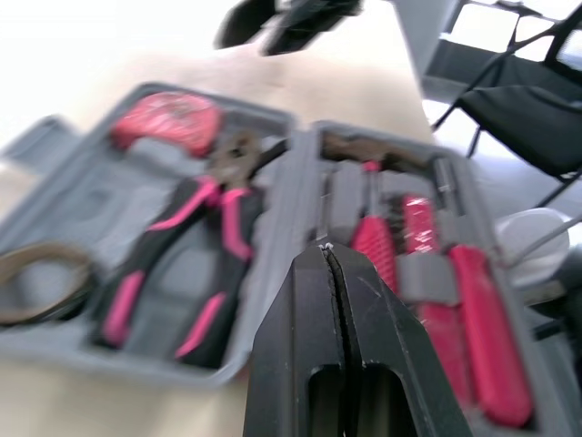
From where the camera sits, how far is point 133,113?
0.729 feet

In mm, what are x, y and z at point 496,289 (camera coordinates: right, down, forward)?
(101, 34, 175)

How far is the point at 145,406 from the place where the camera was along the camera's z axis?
0.458 ft

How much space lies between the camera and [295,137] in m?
0.24

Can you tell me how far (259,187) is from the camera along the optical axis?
0.20 metres

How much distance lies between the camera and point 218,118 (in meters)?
0.24

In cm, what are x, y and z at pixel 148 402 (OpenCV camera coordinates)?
(-5.6, 7.1, 14.0)

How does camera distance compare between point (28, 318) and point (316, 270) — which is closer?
point (316, 270)

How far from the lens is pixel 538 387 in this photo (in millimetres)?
147

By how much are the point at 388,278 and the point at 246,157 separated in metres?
0.10

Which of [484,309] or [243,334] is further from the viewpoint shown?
[484,309]

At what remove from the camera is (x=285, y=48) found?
28.5 cm

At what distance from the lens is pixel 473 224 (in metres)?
0.21

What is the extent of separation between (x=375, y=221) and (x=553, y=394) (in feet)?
0.35

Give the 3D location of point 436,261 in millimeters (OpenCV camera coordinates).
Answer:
(74, 21, 182)

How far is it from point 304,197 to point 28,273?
13.3cm

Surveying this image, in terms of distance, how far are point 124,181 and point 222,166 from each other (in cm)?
5.6

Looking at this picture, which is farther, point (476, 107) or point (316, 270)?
point (476, 107)

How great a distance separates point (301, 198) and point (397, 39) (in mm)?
367

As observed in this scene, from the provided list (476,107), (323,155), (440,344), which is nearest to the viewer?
(440,344)

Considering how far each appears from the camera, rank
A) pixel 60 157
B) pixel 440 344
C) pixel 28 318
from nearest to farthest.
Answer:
pixel 28 318
pixel 440 344
pixel 60 157

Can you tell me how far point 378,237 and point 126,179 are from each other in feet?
0.47

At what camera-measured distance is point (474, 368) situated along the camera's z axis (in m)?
0.15
